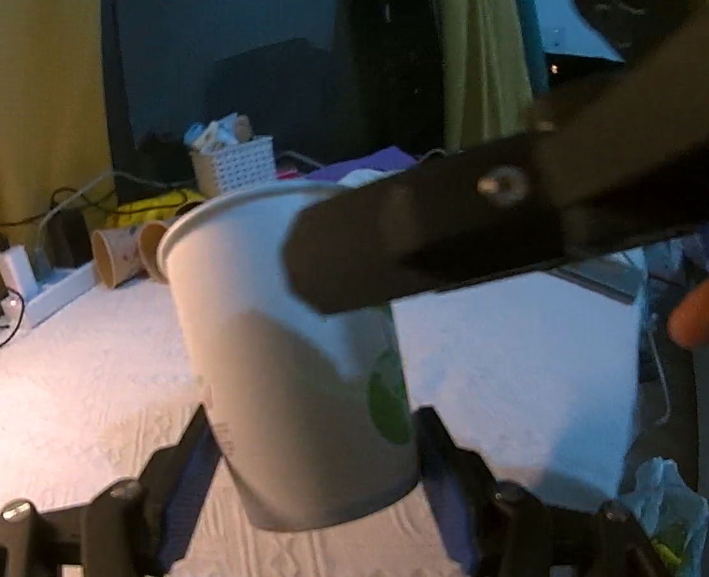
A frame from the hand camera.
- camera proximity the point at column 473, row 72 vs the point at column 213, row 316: point at column 213, row 316
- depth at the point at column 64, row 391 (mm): 234
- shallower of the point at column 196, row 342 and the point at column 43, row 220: point at column 196, row 342
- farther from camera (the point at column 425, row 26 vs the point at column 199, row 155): point at column 425, row 26
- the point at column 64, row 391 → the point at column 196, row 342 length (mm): 243
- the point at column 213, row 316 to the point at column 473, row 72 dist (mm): 1128
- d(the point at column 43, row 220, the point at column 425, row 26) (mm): 1062
